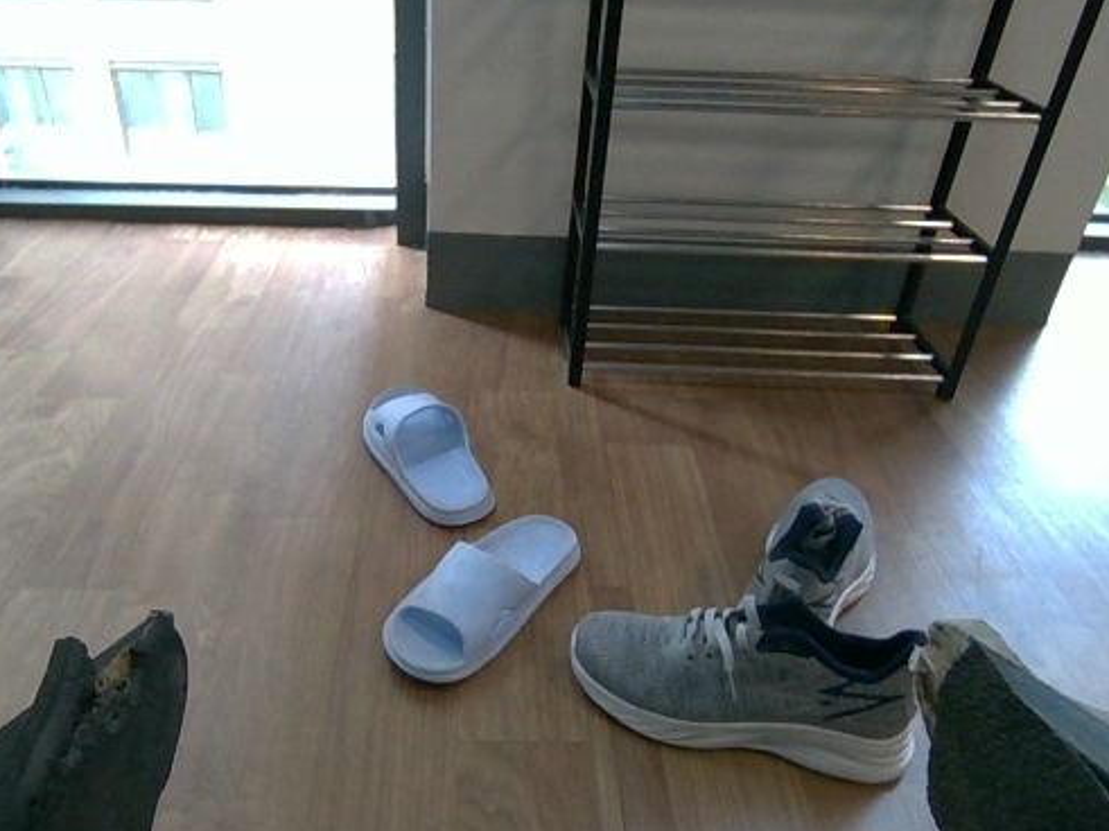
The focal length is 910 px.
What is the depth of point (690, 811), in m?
0.684
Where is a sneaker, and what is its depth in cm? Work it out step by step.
Position in the image: (762, 678)
Endpoints: (731, 747), (760, 605)
Apparent span = sqrt((760 - 731)^2 + (747 - 605)^2) = 145 px
Actual span ≈ 11.3 cm
Distance from the camera = focal length * actual span / apparent span = 910 * 11.3 / 145 = 70.9 cm
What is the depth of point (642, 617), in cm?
76.3
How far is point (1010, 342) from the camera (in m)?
1.337
